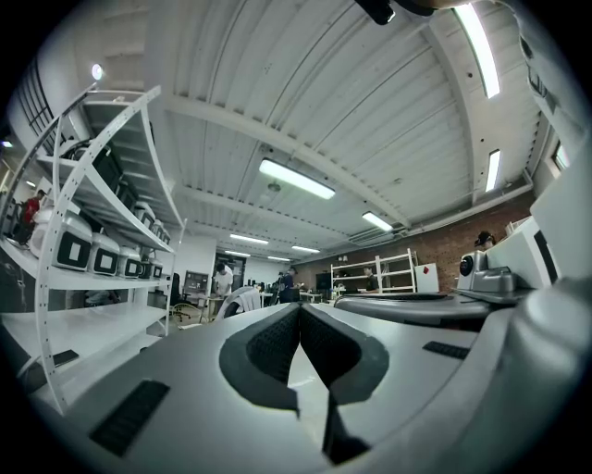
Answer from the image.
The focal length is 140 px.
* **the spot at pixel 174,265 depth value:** 167.8 cm
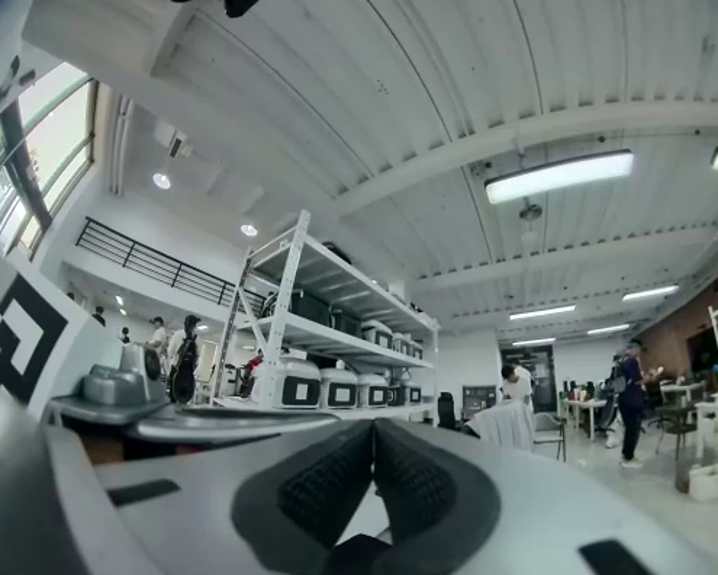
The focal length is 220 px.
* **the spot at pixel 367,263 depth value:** 276.3 cm
